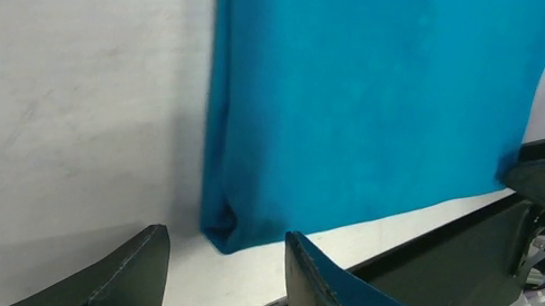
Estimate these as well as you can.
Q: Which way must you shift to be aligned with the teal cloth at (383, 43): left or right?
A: right
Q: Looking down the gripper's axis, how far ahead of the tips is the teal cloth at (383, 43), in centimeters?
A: 7.0
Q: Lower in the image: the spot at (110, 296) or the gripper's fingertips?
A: the spot at (110, 296)
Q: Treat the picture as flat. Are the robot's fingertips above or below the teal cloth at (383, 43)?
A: below
